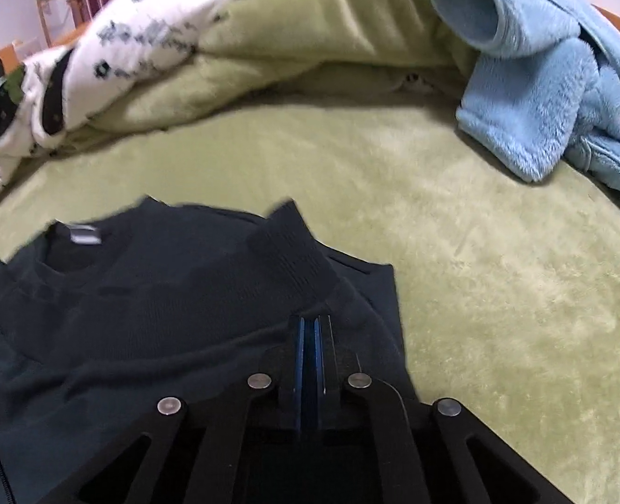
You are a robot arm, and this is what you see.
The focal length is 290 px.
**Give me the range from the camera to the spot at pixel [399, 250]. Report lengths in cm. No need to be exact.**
Roughly 20 cm.

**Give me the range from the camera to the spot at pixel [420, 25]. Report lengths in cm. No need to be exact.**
Roughly 24 cm.

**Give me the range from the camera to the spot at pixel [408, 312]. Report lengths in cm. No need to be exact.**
Roughly 17 cm.

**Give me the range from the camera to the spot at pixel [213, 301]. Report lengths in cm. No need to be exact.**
Roughly 17 cm.

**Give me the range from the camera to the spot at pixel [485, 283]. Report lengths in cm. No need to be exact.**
Roughly 18 cm.

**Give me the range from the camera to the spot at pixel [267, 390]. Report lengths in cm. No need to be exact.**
Roughly 7 cm.

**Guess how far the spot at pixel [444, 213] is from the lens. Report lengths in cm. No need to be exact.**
It's 22 cm away.

